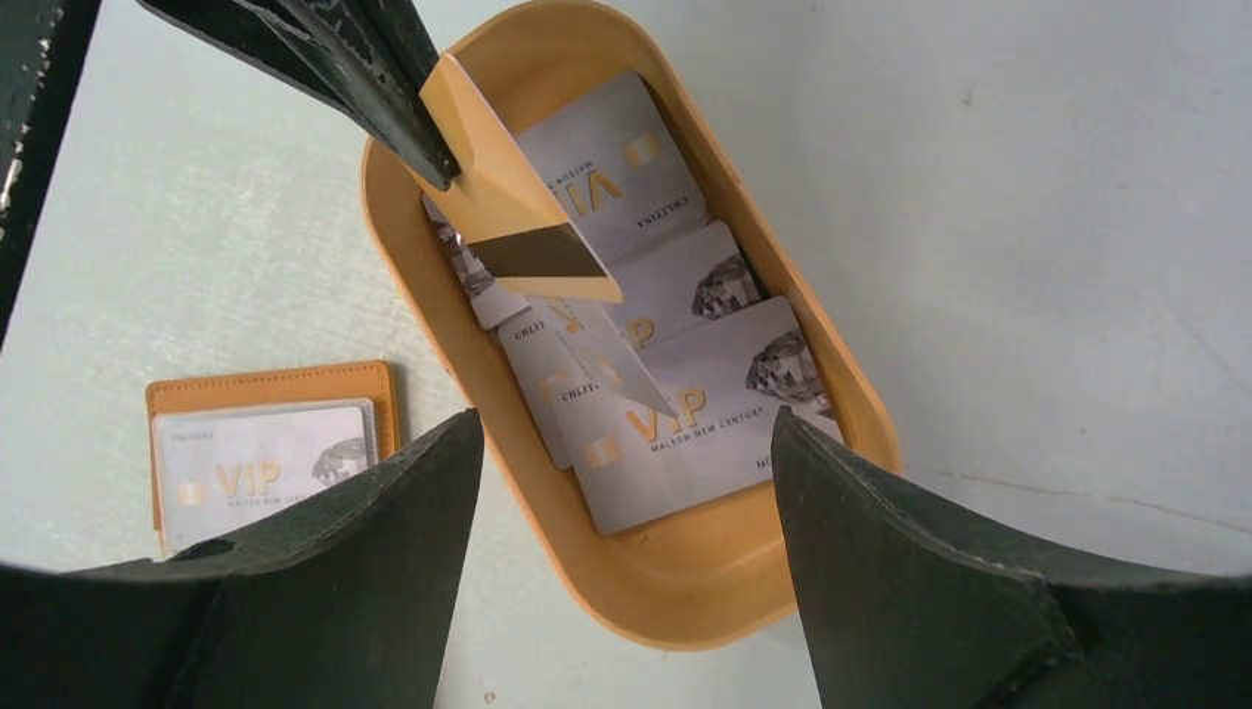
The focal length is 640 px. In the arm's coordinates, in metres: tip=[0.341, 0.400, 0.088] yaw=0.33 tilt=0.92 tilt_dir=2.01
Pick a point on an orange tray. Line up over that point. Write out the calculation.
Orange tray: at (679, 582)
Spot straight below the gripper: (651, 410)
Offset right in the image: about 0.009 m
Offset up in the image: about -0.056 m
Image right, in the arm's axes = (cos(yaw), sin(yaw)) = (cos(0.33), sin(0.33)) = (0.946, 0.324)
Image up, in the arm's axes = (-sin(yaw), cos(yaw)) = (-0.324, 0.946)
Move = offset right * image right + offset up * image up = 0.009 * (0.946, 0.324) + (-0.056) * (-0.324, 0.946) = (0.027, -0.050) m
Target = tip + move = (0.341, 0.400) + (0.027, -0.050) = (0.368, 0.350) m
Distance to move = sqrt(0.027^2 + (-0.050)^2) = 0.057 m
Lined up already (within 0.02 m)? 0.057 >= 0.02, so no
